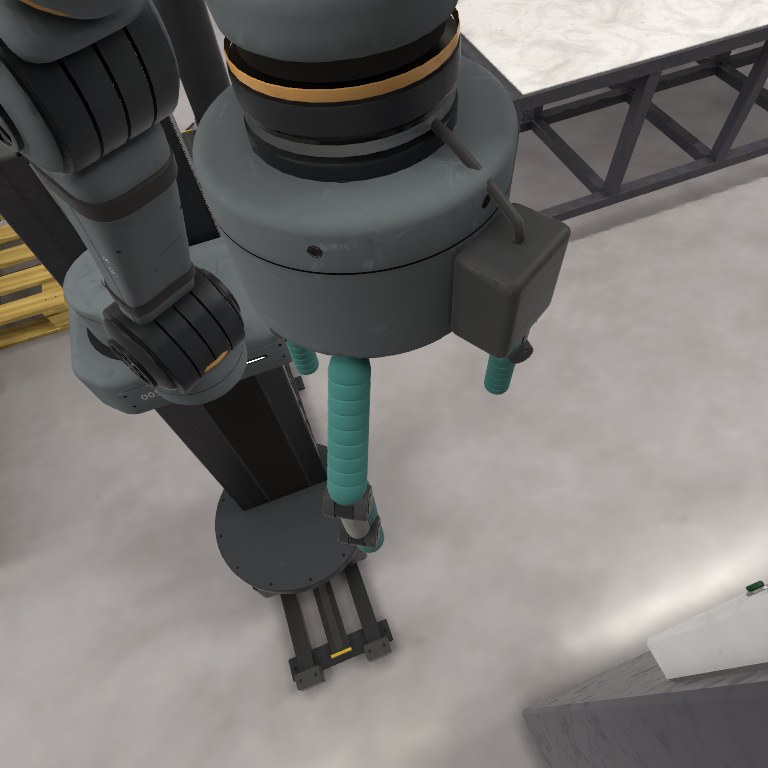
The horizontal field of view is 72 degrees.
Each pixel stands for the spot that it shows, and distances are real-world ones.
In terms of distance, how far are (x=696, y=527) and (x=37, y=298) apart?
257.1cm

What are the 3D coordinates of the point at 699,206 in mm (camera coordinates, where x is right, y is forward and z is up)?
(1429, 2391, 804)

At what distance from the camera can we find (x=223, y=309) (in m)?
0.499

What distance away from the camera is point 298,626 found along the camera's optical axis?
152.2cm

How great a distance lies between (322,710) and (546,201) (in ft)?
7.337

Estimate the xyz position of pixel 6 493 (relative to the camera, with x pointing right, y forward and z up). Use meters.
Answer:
(-1.328, 1.857, -0.385)

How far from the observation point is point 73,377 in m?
2.113

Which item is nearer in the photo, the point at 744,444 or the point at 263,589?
the point at 263,589

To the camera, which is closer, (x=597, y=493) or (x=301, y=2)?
(x=301, y=2)

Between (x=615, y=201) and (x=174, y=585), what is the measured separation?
7.055 ft

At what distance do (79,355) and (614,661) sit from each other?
1.519 m

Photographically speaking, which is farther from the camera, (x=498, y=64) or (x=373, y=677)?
(x=498, y=64)

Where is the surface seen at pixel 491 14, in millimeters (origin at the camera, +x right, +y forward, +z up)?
(381, 1872, 1311)

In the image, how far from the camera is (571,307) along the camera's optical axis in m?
2.130

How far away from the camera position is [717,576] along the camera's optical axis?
1.553 m

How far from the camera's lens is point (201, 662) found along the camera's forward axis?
1525 mm

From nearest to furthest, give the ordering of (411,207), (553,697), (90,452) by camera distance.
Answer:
1. (411,207)
2. (553,697)
3. (90,452)

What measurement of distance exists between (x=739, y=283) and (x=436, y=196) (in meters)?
2.481

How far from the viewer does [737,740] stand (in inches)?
17.42

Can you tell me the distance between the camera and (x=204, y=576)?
165.6cm

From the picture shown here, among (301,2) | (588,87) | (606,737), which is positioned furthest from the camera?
(588,87)

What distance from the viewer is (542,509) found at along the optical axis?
1696mm

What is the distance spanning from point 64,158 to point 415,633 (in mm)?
1536
